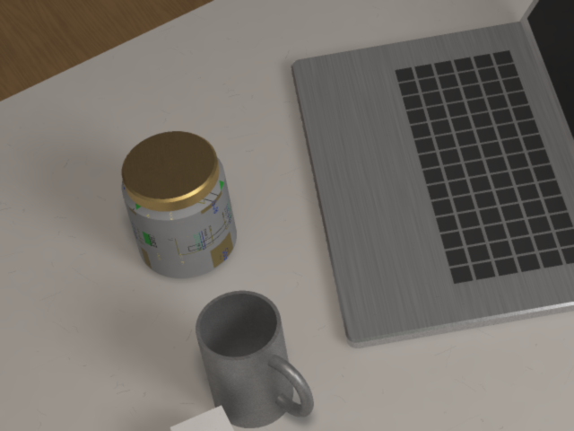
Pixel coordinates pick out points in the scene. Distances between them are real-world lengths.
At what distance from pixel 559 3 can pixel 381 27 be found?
0.606 feet

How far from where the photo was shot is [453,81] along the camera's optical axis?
1.32m

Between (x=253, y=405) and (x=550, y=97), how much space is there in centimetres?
42.6

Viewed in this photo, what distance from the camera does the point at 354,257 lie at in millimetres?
1191

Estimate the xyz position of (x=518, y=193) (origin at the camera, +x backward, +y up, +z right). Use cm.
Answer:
(-121.9, 1.9, 20.2)

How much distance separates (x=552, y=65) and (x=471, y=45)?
91 millimetres

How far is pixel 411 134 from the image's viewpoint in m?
1.28

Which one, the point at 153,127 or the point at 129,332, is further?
the point at 153,127

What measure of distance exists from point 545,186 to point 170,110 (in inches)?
14.54

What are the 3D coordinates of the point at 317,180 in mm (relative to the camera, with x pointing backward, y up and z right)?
(-1254, 32, 27)

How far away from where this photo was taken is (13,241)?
49.63 inches

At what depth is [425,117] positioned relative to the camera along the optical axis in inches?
50.76

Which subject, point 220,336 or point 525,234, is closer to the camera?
point 220,336

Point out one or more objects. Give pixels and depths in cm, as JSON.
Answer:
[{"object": "jar", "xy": [178, 204], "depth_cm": 113.8}, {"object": "laptop", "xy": [447, 176], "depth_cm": 123.9}]

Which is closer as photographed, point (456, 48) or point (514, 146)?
point (514, 146)

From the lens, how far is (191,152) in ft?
3.83

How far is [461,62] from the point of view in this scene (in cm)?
133.1

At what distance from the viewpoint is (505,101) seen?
1.29 meters
